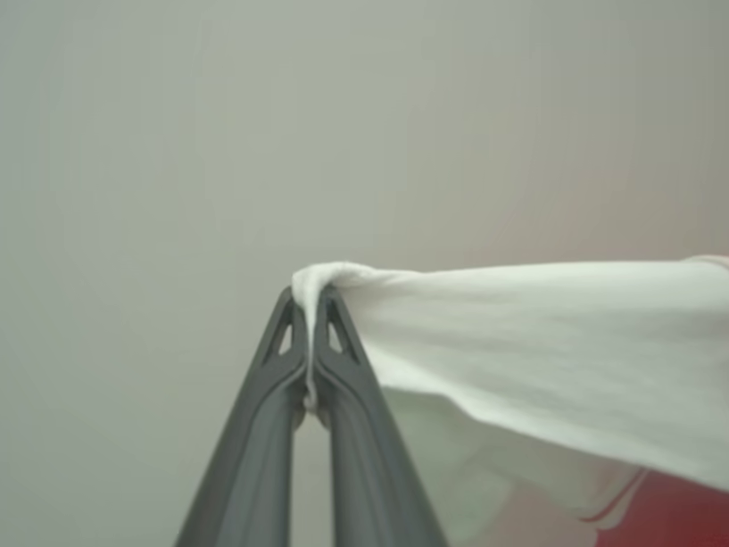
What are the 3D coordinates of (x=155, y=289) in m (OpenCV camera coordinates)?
(-0.159, 0.012, 0.313)

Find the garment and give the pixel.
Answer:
(578, 356)

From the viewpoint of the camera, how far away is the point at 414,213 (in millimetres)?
333

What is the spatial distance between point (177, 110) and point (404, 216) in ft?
0.57

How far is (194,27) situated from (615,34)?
0.974ft

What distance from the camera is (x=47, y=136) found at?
250 mm

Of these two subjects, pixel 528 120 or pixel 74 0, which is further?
pixel 528 120

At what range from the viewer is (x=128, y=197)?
11.29 inches

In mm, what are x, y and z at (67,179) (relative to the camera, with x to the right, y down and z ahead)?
(-202, -65, 267)

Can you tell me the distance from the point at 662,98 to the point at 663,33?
0.05 metres

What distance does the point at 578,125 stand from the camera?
1.099 feet

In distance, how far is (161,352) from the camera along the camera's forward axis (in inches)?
13.05

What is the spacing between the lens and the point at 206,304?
0.33m

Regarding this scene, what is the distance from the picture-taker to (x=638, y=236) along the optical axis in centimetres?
33.9

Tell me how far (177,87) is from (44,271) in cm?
16.7

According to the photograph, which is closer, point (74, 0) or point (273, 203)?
point (74, 0)

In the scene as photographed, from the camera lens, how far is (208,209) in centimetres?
30.4
